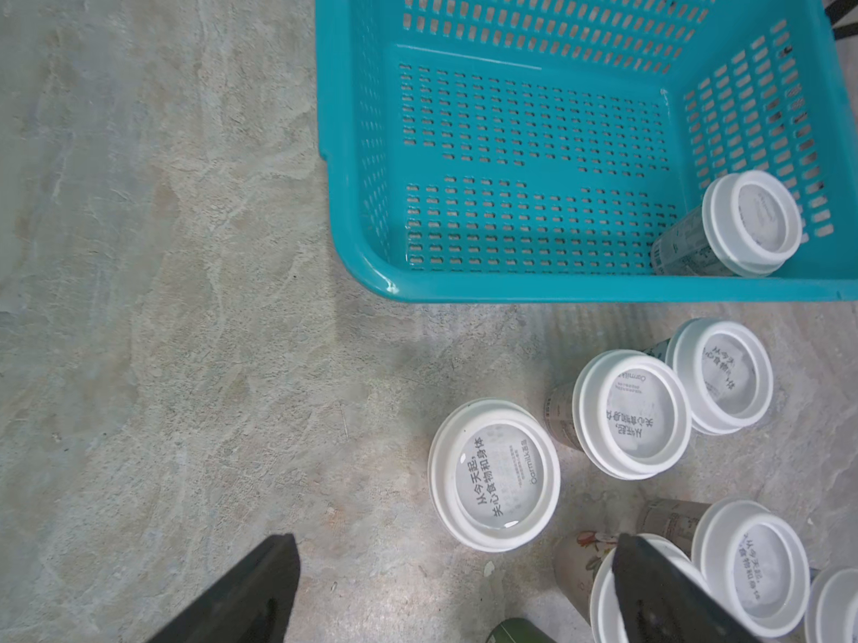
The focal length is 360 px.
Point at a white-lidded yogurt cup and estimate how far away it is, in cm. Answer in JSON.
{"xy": [491, 453], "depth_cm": 18.6}
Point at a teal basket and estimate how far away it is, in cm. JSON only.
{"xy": [528, 129], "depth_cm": 30.6}
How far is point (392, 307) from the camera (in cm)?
25.8
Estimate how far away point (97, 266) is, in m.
0.219
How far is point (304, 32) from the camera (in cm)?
27.5
